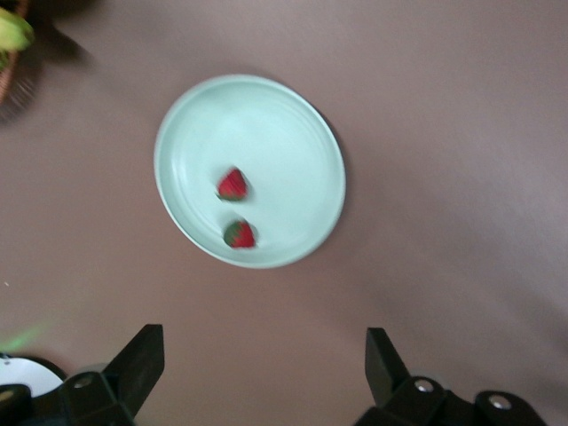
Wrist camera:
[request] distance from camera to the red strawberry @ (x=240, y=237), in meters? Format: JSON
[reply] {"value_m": 0.372}
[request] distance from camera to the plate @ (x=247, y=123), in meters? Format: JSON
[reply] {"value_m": 0.348}
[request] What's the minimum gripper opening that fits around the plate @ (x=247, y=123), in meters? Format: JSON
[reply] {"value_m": 0.200}
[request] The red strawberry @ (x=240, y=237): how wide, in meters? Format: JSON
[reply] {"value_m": 0.030}
